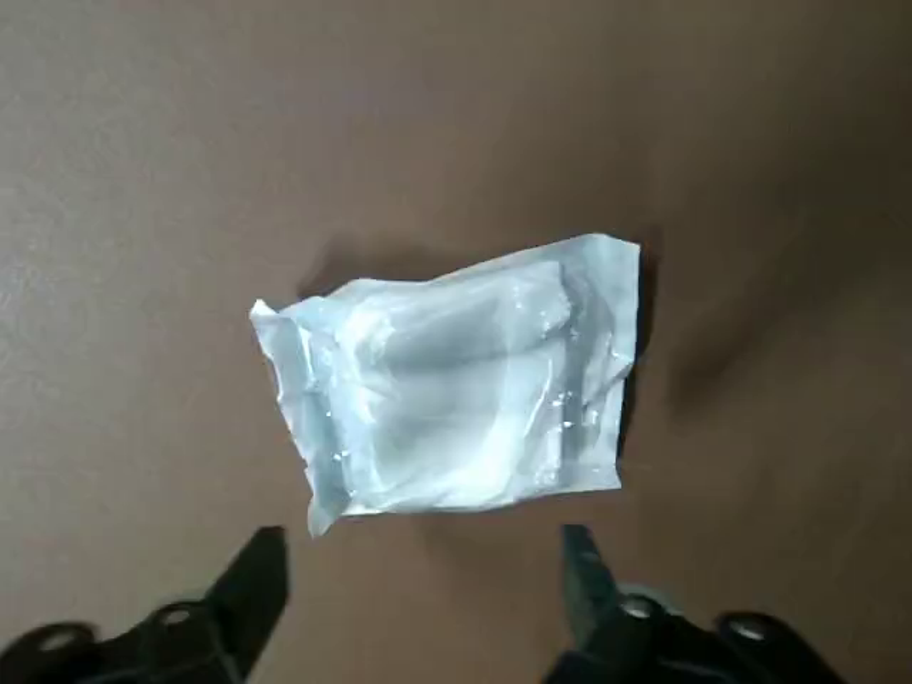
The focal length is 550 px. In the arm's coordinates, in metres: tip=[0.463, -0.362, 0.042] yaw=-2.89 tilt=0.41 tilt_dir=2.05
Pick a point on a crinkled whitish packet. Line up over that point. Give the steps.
Crinkled whitish packet: at (452, 382)
Spot straight below the gripper: (423, 464)
Gap right in the image ≈ 0.010 m
Gap up in the image ≈ 0.031 m
Image right, in the arm's axes = (cos(yaw), sin(yaw)) = (cos(-2.89), sin(-2.89)) = (-0.969, -0.249)
Image up, in the arm's axes = (-sin(yaw), cos(yaw)) = (0.249, -0.969)
Move = gap right × image right + gap up × image up = 0.010 × (-0.969, -0.249) + 0.031 × (0.249, -0.969) = (-0.002, -0.033) m
New position = tip + move = (0.463, -0.362) + (-0.002, -0.033) = (0.461, -0.395) m
Length of the move = √((-0.002)² + (-0.033)²) = 0.033 m
Lined up to begin with (within 0.02 m)? 0.033 ≥ 0.02, so no
